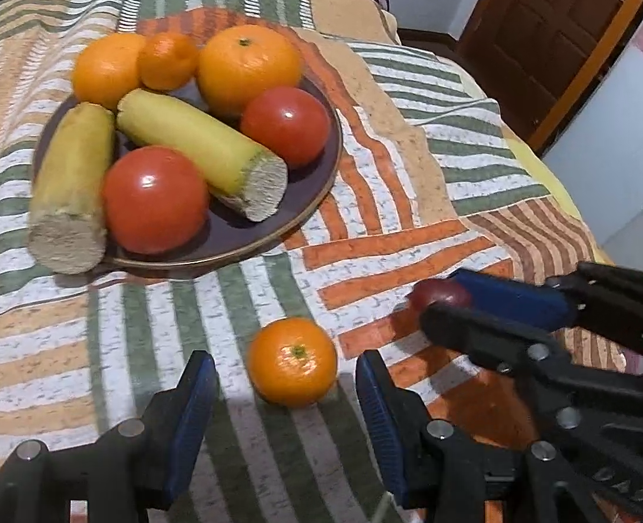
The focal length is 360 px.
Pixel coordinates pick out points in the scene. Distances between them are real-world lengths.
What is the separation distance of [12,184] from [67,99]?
76mm

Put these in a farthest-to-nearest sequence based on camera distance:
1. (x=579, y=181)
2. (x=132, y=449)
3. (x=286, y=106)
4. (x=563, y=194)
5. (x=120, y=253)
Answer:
(x=579, y=181) > (x=563, y=194) > (x=286, y=106) > (x=120, y=253) > (x=132, y=449)

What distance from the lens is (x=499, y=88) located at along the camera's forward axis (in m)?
1.732

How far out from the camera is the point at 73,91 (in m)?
0.174

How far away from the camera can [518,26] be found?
1440 millimetres

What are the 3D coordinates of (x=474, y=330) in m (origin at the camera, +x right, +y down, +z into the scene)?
(0.055, 0.024, 0.119)

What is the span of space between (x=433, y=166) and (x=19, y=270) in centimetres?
26.1

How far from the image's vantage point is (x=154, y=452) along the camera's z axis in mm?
68

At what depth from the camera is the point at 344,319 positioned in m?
0.164

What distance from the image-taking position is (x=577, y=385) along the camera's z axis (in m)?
0.083

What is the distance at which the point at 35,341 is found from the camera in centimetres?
12.5

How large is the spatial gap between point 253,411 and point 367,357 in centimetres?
5.6

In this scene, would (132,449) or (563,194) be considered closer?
(132,449)

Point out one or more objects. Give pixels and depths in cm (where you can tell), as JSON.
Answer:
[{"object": "dark red fruit", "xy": [440, 293], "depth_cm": 13.8}, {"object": "dark plate", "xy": [312, 201], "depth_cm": 18.6}, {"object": "small mandarin", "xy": [293, 360], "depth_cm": 12.6}, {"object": "striped patchwork blanket", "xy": [52, 359], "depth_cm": 12.2}, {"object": "brown door", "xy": [569, 6]}]

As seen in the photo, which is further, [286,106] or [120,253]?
[286,106]

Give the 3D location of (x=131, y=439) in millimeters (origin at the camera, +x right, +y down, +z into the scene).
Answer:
(-43, 41, 68)

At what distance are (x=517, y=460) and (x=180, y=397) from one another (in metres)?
0.088

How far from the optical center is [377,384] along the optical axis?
0.097 meters
